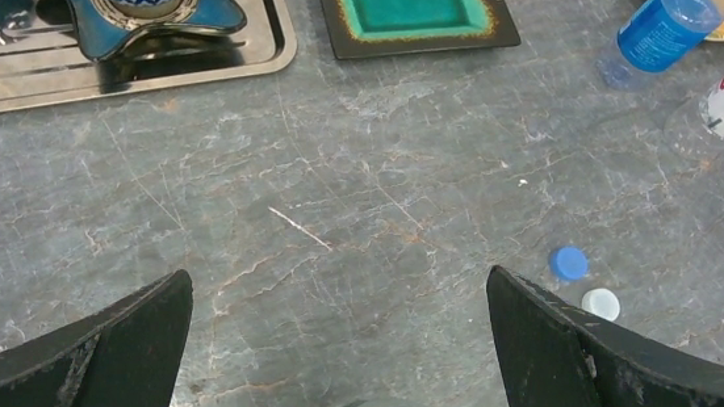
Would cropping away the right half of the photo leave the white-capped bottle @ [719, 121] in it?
No.

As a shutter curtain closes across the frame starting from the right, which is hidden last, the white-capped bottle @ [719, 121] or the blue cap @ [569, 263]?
The blue cap.

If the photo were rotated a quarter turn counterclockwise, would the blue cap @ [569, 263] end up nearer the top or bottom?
Top.

